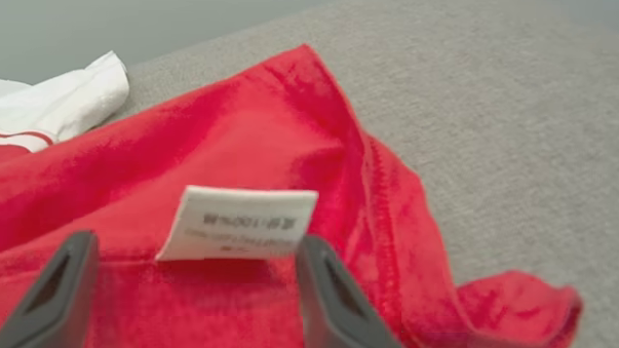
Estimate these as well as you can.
1. Given the spot at (131, 44) and the spot at (114, 167), return the one farther from the camera.
a: the spot at (131, 44)
b: the spot at (114, 167)
a
2. The spot at (539, 58) — depth?
a: 26.5 cm
b: 52.6 cm
a
3. the spot at (361, 183) vs the spot at (318, 115), which is further away
a: the spot at (361, 183)
b: the spot at (318, 115)
b
